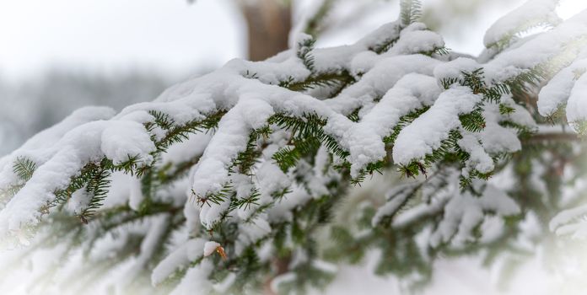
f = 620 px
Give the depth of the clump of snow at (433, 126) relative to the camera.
approximately 0.843 m
